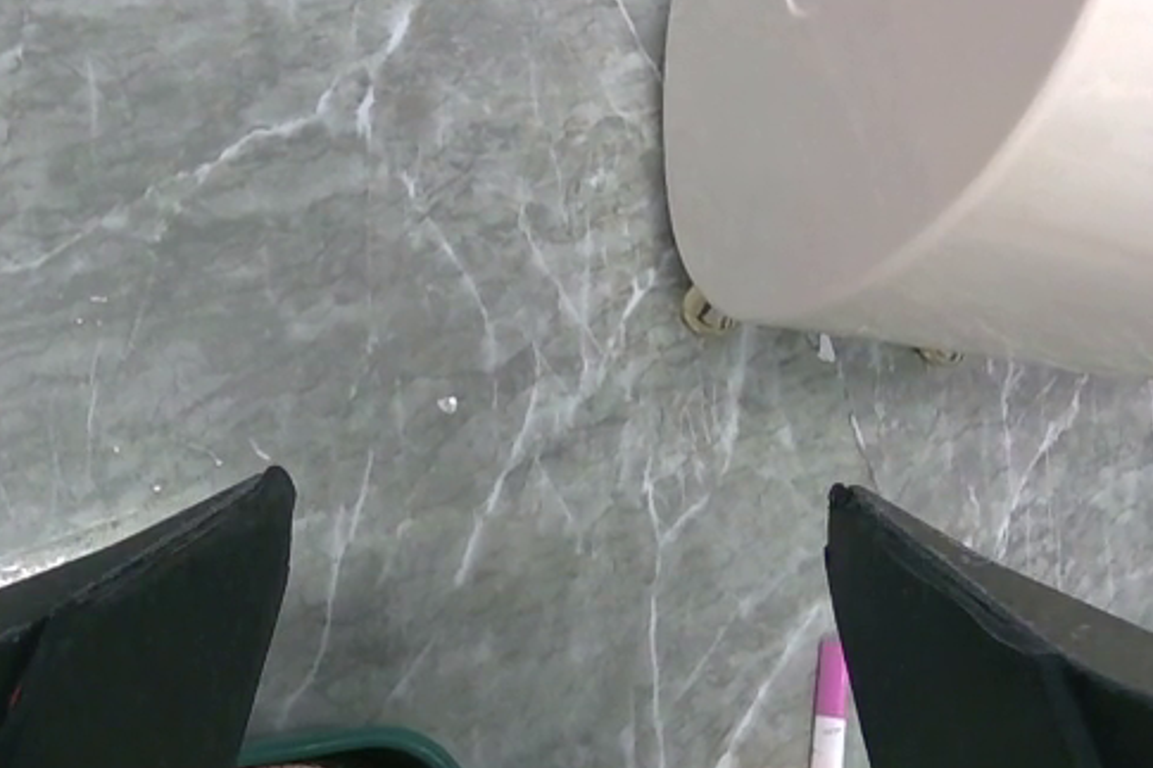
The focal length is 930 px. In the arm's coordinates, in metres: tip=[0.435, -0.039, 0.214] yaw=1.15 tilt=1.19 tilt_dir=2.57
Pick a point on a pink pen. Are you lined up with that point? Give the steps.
Pink pen: at (830, 700)
Spot straight below the gripper: (373, 585)
Offset right in the picture: about 0.188 m
Offset up in the picture: about -0.040 m
Picture right, in the arm's axes = (cos(yaw), sin(yaw)) = (cos(1.15), sin(1.15)) = (0.408, 0.913)
Picture up, in the arm's axes = (-sin(yaw), cos(yaw)) = (-0.913, 0.408)
Move = offset right * picture right + offset up * picture up = 0.188 * (0.408, 0.913) + (-0.040) * (-0.913, 0.408) = (0.113, 0.155) m
Goal = tip + move = (0.435, -0.039) + (0.113, 0.155) = (0.548, 0.116) m
Distance to move = sqrt(0.113^2 + 0.155^2) = 0.192 m
Lined up (within 0.02 m)? 0.192 >= 0.02, so no
